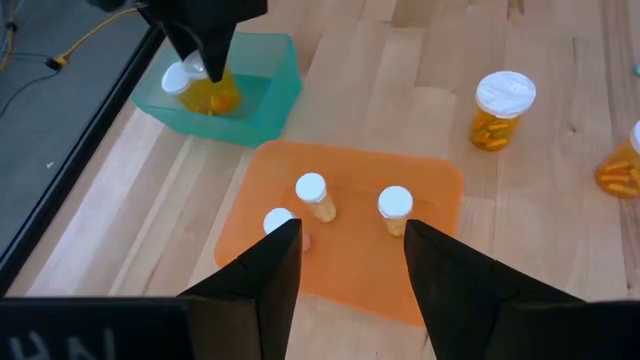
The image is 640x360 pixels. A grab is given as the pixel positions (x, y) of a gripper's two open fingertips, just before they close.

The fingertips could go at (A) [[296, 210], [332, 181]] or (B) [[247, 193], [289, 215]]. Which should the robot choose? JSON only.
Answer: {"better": "A", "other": "misses"}

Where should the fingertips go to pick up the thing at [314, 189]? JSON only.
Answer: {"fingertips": [[294, 180], [345, 222]]}

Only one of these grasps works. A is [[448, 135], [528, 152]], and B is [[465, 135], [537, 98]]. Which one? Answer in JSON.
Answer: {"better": "B", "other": "slips"}

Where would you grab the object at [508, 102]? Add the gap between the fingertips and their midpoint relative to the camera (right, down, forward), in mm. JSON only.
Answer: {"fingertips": [[460, 105], [537, 122]], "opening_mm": 67, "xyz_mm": [164, -65, 301]}

